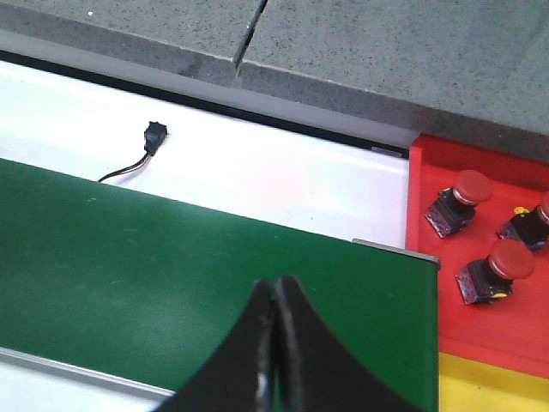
Question: With respect to the TCP, which is closer, the red button at pixel (511, 259) or the red tray at pixel (503, 334)?
Answer: The red button.

